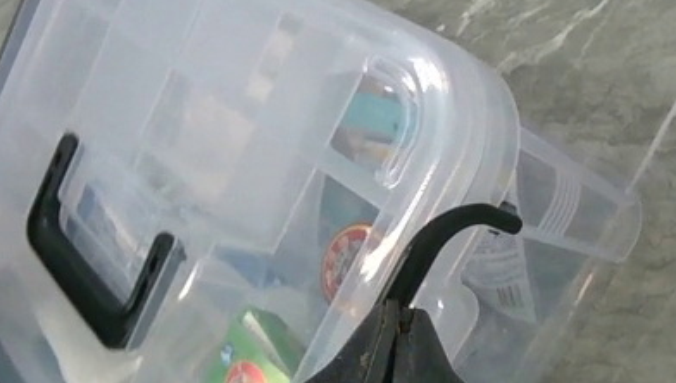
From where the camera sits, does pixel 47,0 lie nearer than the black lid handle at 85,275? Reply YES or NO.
NO
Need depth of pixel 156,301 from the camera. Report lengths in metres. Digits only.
0.222
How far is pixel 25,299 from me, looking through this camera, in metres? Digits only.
0.271
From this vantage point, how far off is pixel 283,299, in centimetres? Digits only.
19.3
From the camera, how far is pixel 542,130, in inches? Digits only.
11.6
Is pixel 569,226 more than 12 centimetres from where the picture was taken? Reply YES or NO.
YES
